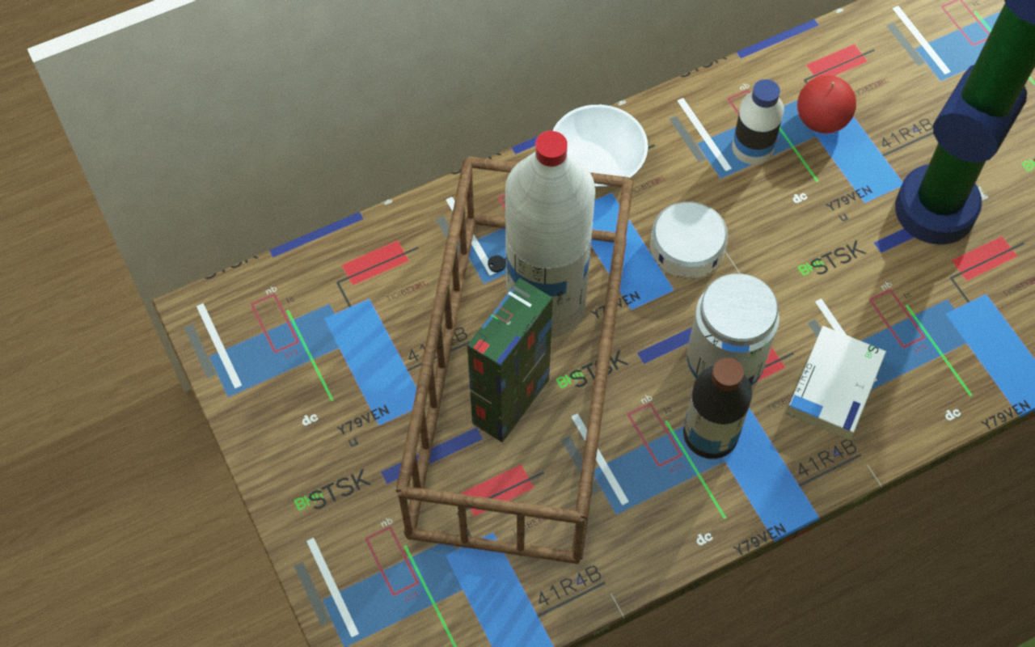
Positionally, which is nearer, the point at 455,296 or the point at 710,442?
the point at 710,442

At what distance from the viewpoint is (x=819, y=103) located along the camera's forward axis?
1.75 metres

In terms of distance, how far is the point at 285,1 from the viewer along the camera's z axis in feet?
5.76

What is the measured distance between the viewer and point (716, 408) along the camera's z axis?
1504 millimetres

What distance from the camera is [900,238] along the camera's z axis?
172.7 centimetres

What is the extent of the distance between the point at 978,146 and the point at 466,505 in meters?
0.64

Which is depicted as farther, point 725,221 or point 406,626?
point 725,221

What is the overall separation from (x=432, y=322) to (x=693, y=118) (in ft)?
1.54

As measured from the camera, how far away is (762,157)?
5.783 feet

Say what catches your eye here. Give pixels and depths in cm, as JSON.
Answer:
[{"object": "bottle", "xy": [551, 228], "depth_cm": 146.2}]

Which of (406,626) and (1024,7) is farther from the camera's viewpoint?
(406,626)

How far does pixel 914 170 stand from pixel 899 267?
0.380 feet

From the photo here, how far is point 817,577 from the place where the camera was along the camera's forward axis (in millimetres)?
2251

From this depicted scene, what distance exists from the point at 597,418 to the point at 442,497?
0.17m

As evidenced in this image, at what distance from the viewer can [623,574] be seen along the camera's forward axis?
1.54m

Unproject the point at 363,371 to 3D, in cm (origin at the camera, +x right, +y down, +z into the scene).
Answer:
(-16.7, 5.2, 164.8)

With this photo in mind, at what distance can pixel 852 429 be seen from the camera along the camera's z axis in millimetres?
1592

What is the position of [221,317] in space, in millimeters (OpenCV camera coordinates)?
(-327, -7, 1680)
